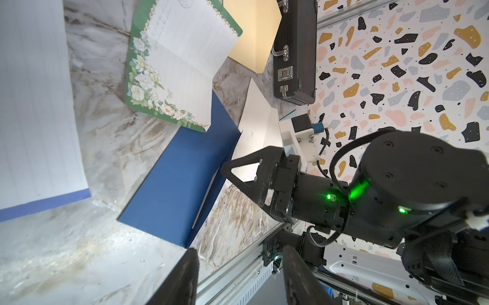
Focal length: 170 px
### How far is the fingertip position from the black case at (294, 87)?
16.6 inches

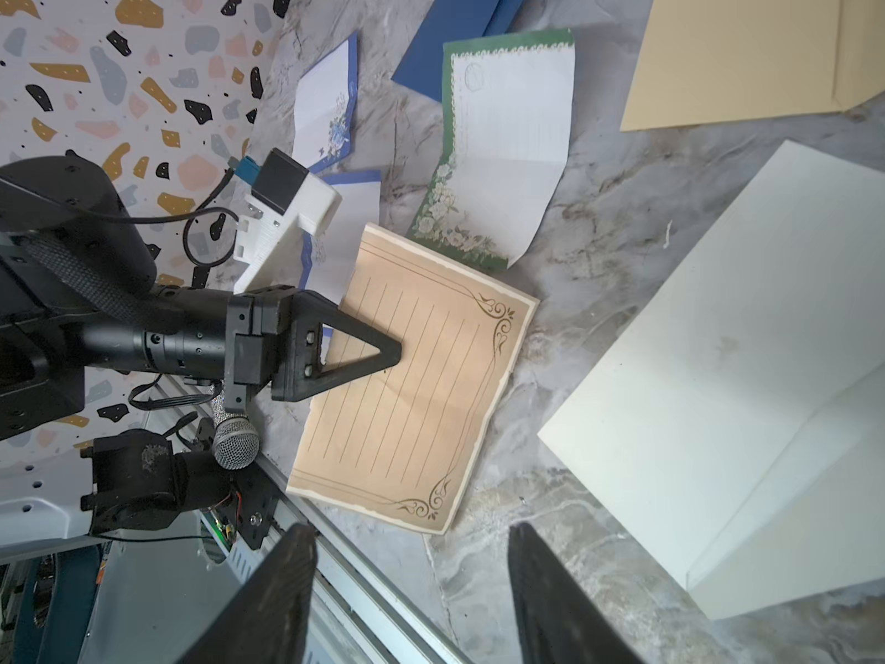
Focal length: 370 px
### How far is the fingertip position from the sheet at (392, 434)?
7.0 inches

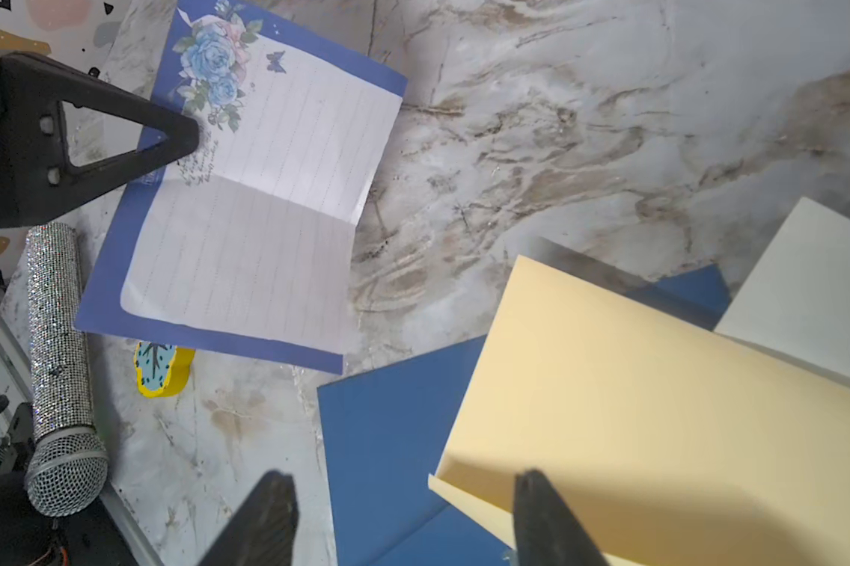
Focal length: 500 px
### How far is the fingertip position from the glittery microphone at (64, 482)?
14.5 inches

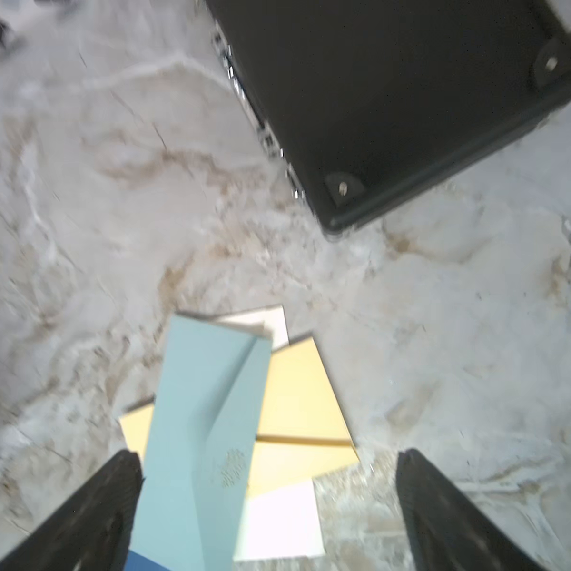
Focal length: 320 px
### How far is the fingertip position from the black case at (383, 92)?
9.8 inches

